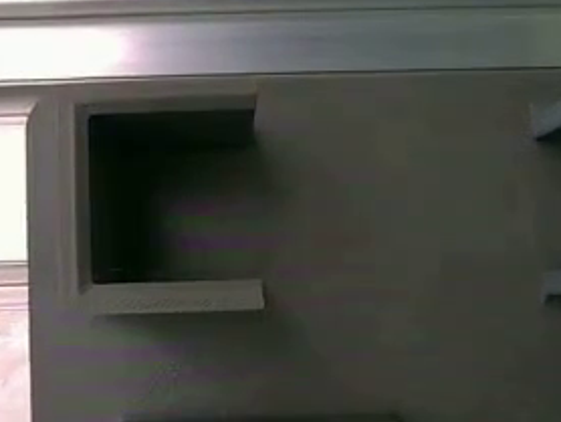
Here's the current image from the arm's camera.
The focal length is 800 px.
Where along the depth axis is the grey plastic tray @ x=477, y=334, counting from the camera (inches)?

6.7 inches

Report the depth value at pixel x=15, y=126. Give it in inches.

6.9 inches

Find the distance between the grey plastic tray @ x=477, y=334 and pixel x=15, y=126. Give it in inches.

4.3 inches

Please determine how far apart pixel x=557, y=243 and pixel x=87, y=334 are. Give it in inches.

4.0 inches

